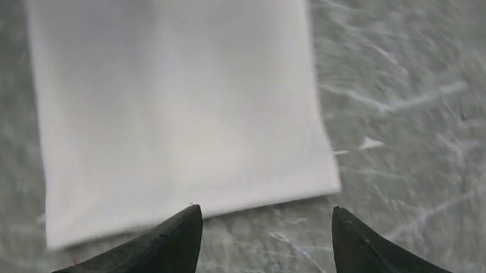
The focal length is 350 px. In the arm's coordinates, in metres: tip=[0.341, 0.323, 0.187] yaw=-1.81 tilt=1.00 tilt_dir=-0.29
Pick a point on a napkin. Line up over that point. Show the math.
Napkin: at (176, 89)
Going straight down, the gripper lands at: (257, 215)
Error right in the picture ≈ -0.078 m
Error up in the picture ≈ 0.116 m
Picture right, in the arm's axes = (cos(yaw), sin(yaw)) = (cos(-1.81), sin(-1.81)) = (-0.237, -0.972)
Picture up, in the arm's axes = (-sin(yaw), cos(yaw)) = (0.972, -0.237)
Move = error right × picture right + error up × picture up = -0.078 × (-0.237, -0.972) + 0.116 × (0.972, -0.237) = (0.131, 0.048) m
Target = tip + move = (0.341, 0.323) + (0.131, 0.048) = (0.472, 0.371) m
Distance to move = √(0.131² + 0.048²) = 0.140 m
Lined up already (within 0.02 m)? 0.140 ≥ 0.02, so no
